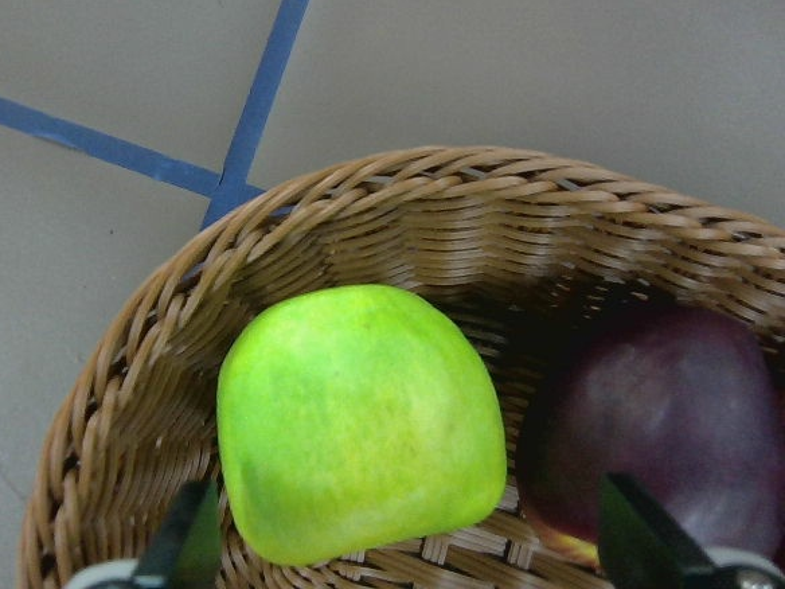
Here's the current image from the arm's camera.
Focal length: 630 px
<question>Work out how much the end effector should move sideways and vertically to point at the green apple. No need to be exact.</question>
<answer>11mm left, 17mm up</answer>
